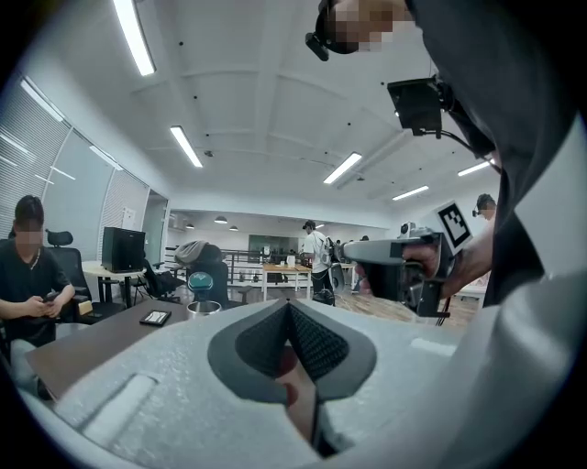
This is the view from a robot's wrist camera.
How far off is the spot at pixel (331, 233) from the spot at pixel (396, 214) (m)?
Straight line: 2.939 m.
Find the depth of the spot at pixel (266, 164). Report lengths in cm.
390.2 cm or so.
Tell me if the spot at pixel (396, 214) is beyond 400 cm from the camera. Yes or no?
Yes.
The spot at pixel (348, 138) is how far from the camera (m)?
2.730 m or so.
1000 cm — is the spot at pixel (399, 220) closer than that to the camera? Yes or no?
Yes.
